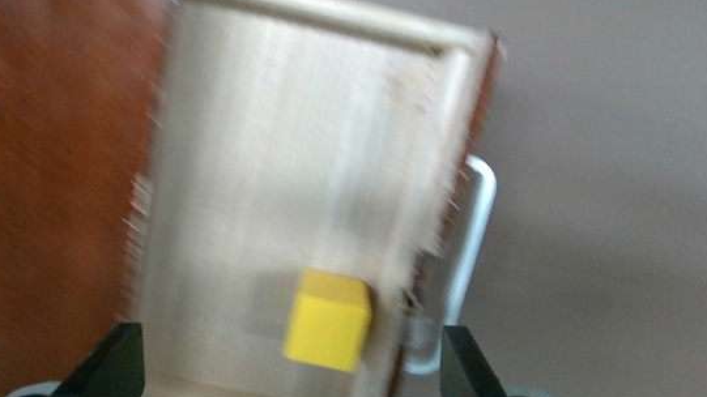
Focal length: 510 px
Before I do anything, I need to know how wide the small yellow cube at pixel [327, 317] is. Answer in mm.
I'd estimate 55 millimeters.
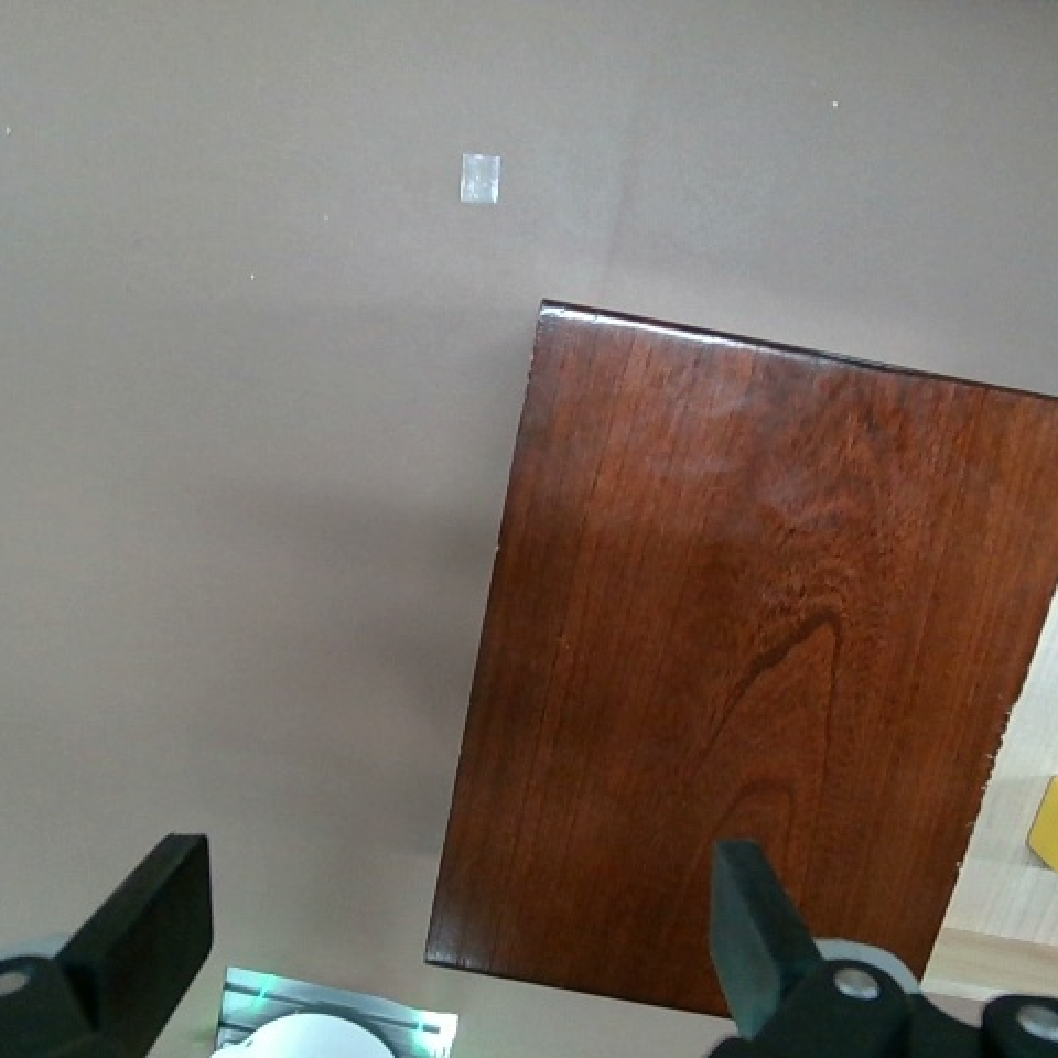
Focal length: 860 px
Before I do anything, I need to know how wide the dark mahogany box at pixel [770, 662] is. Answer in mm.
I'd estimate 253 millimeters.
